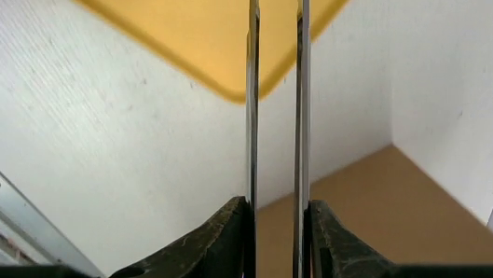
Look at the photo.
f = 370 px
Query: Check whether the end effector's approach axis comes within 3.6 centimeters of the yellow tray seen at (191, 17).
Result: no
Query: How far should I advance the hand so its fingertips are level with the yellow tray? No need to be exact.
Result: 20 centimeters
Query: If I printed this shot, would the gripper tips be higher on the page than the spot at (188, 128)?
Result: no
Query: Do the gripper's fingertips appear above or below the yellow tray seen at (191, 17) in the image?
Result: below
